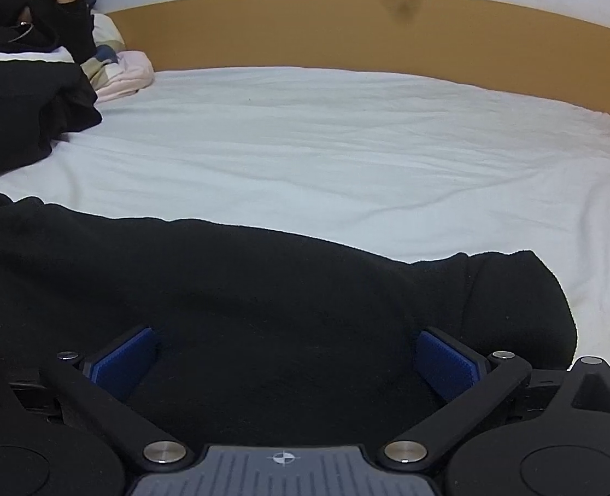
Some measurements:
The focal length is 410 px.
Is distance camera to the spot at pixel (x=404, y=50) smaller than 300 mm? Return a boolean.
False

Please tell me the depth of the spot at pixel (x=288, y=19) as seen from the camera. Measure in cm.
73.4 cm

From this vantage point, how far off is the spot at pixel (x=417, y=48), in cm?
67.1 cm

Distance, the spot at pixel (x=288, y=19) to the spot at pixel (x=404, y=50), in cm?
24.4 cm

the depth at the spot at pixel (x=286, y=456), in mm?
58 mm

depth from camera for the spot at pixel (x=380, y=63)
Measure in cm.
70.9 cm

